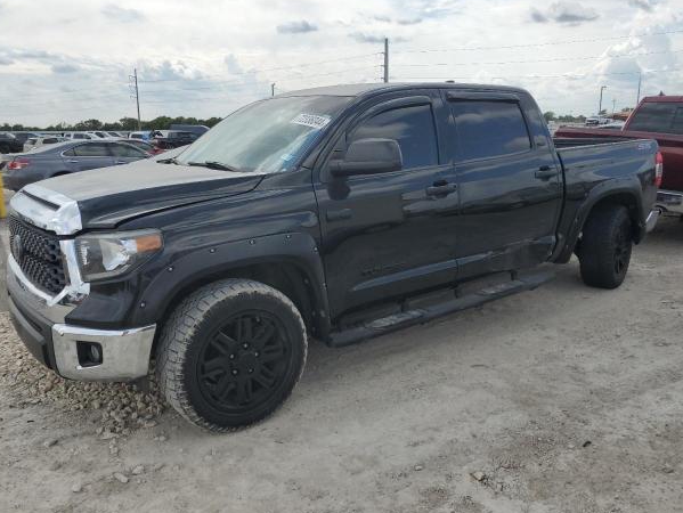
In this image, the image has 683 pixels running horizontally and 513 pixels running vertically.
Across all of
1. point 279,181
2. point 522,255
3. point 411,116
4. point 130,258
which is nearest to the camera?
point 130,258

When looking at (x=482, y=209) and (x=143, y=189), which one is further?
(x=482, y=209)

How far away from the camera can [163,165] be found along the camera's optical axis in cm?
395

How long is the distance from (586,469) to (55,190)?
312 cm

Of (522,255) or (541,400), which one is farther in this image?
(522,255)

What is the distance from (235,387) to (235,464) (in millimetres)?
398

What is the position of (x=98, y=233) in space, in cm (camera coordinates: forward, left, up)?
(278, 116, 11)

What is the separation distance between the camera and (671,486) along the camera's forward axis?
2.72 m

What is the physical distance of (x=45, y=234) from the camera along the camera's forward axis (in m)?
2.99

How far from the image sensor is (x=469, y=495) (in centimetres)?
267

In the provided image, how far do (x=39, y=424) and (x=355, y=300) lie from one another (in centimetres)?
195

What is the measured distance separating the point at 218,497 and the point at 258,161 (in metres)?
1.91

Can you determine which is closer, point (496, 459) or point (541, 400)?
point (496, 459)

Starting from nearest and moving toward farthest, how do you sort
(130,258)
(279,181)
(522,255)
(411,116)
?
(130,258) → (279,181) → (411,116) → (522,255)

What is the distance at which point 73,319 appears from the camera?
9.14 feet

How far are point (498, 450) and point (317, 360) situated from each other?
155cm

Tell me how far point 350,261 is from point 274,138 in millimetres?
935

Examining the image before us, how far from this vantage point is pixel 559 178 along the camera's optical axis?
4.79m

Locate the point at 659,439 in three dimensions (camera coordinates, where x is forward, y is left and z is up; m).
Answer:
(3.12, -1.70, -0.98)

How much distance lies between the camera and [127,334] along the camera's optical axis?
2.78m

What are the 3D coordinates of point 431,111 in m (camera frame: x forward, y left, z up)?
(4.02, -0.62, 0.99)

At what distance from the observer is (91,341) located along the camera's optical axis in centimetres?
276

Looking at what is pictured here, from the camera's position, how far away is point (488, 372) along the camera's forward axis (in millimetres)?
3976
